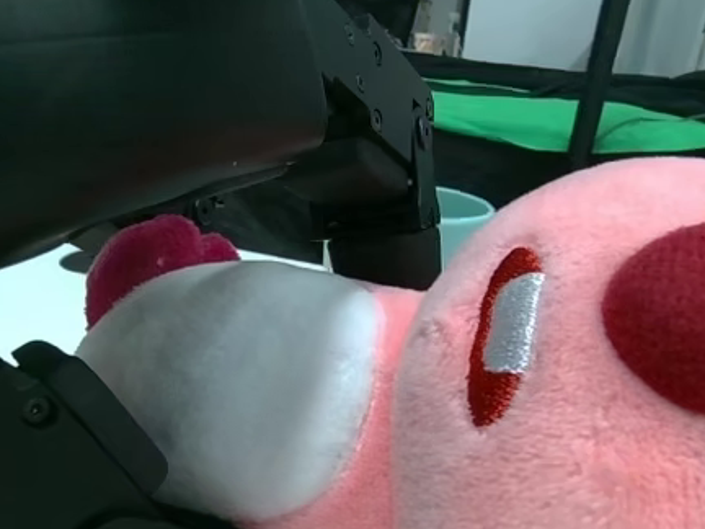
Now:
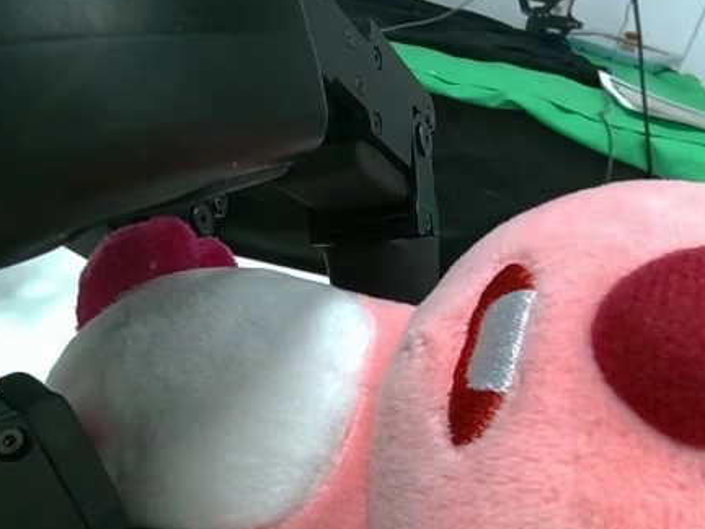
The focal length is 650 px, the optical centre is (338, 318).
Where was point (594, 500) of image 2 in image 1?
moved
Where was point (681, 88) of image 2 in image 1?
out of view
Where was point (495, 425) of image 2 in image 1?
moved
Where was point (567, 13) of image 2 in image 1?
out of view
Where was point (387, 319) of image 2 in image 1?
moved
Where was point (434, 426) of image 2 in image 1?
moved
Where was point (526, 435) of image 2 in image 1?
moved
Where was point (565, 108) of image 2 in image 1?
out of view
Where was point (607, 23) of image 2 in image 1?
out of view
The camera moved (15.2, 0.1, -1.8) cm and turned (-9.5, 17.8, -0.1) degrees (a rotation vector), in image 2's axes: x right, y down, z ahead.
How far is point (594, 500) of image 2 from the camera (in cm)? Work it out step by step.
Match in image 1: it moved, so can't triangulate
Estimated depth ≈ 6.8 cm
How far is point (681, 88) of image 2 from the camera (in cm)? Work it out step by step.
Match in image 1: out of view, so can't triangulate
Estimated depth ≈ 118.3 cm
